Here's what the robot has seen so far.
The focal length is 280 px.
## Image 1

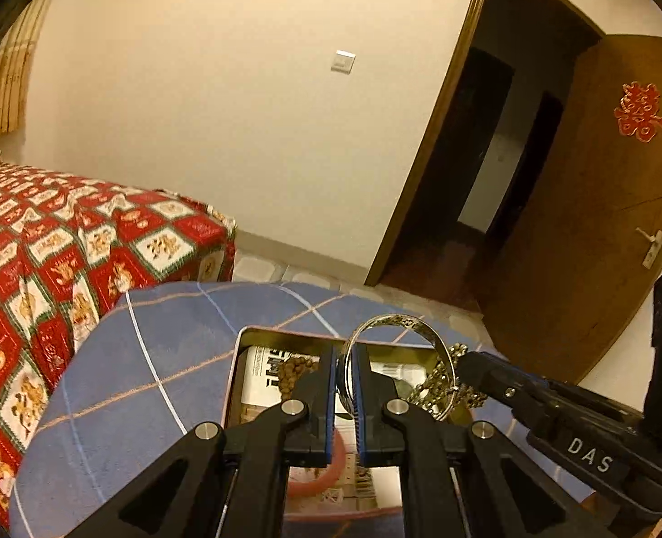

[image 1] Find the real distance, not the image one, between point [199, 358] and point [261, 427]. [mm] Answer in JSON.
{"answer_mm": 187}
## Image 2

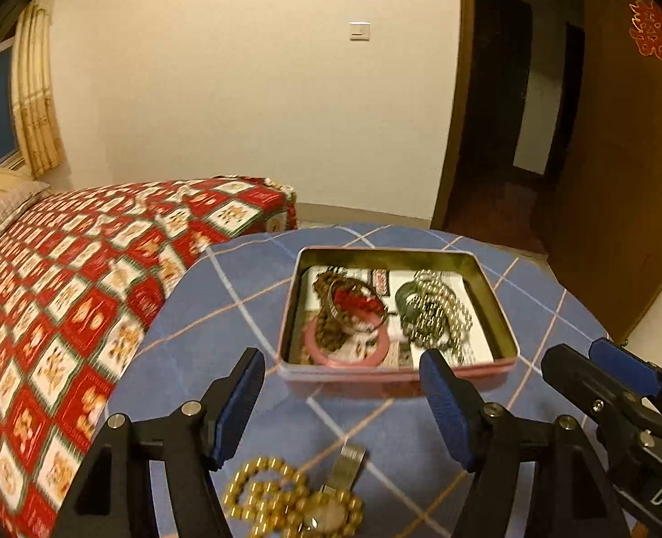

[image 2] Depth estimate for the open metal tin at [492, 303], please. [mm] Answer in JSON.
{"answer_mm": 241}
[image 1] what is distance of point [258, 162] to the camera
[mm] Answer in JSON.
{"answer_mm": 1235}
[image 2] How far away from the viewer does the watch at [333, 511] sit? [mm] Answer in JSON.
{"answer_mm": 135}
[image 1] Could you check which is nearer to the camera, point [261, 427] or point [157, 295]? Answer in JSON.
{"answer": "point [261, 427]"}
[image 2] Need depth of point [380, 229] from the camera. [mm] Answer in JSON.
{"answer_mm": 396}
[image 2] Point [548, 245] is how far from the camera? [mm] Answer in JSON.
{"answer_mm": 1387}
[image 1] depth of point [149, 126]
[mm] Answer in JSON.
{"answer_mm": 1124}
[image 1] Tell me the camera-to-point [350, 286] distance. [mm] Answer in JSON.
{"answer_mm": 1504}
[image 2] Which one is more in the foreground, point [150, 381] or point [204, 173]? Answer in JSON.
{"answer": "point [150, 381]"}
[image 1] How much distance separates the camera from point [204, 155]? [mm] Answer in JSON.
{"answer_mm": 1218}
